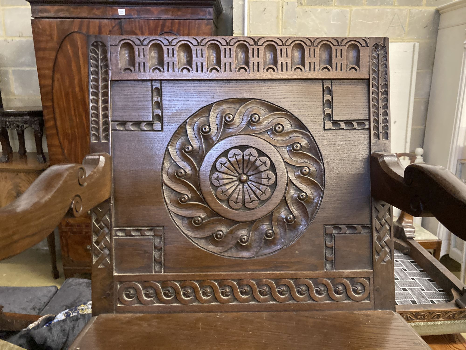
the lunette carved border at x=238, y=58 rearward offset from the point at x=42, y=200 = 8.3 inches
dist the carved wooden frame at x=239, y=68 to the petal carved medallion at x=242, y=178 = 8.4 inches
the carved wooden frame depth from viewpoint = 33.7 inches
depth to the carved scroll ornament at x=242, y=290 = 33.8 inches
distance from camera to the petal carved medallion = 34.0 inches
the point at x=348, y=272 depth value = 33.7 inches
